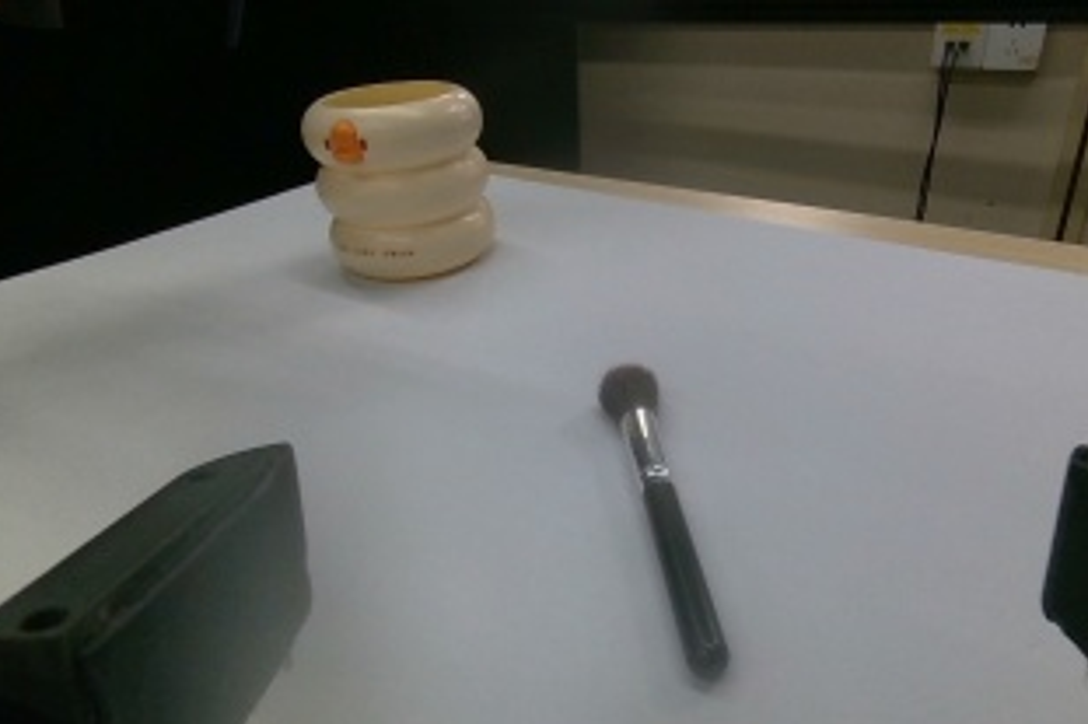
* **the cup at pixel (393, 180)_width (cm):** 10
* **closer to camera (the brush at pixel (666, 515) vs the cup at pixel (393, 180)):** brush
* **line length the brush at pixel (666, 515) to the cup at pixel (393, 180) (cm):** 28
